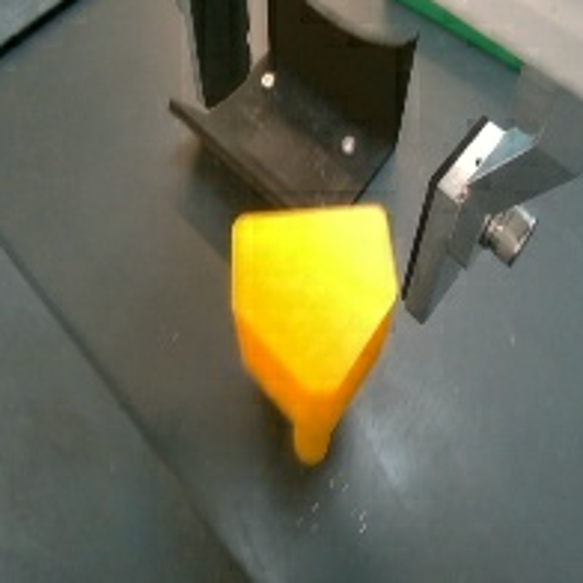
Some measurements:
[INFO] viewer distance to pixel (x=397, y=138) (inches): 13
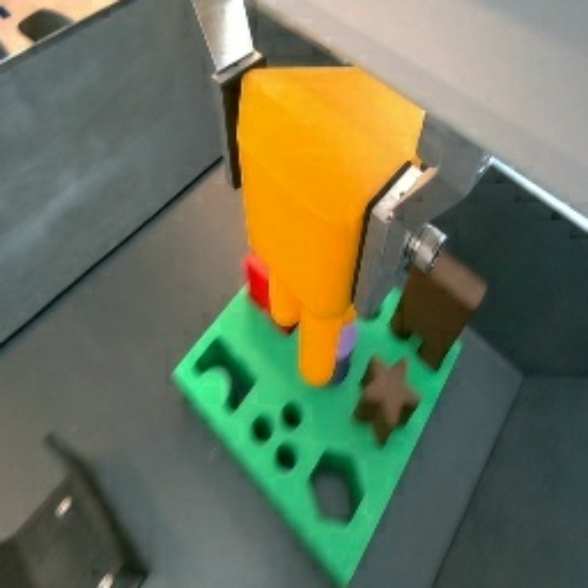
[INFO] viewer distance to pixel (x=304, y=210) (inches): 5
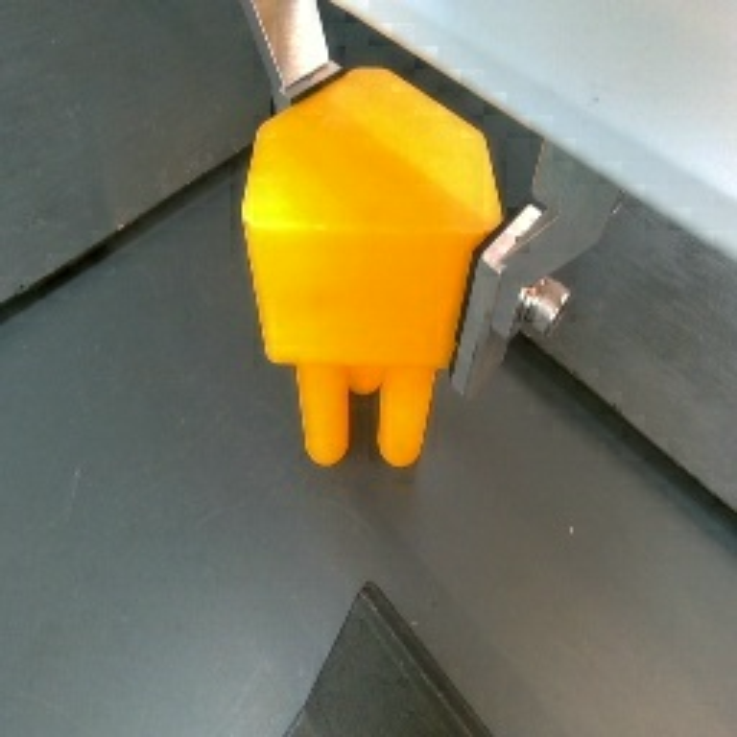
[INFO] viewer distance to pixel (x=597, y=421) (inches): 8
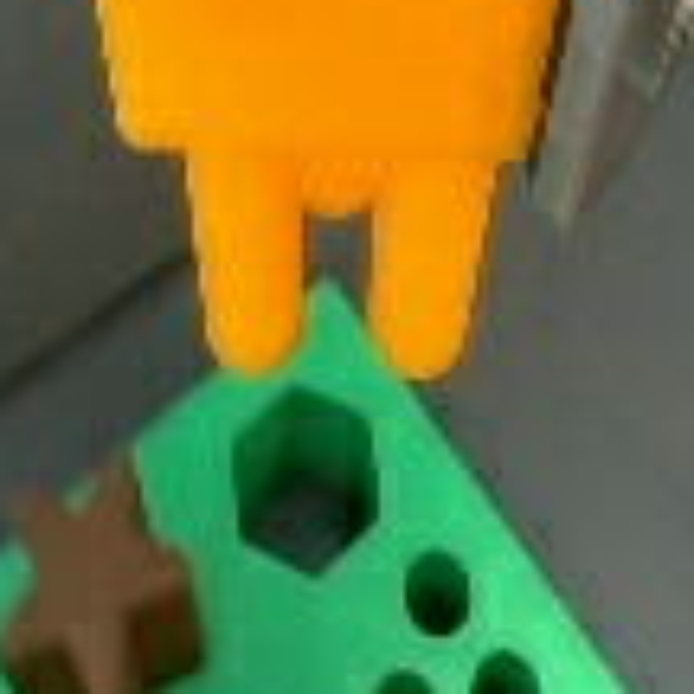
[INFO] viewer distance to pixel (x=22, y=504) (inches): 11
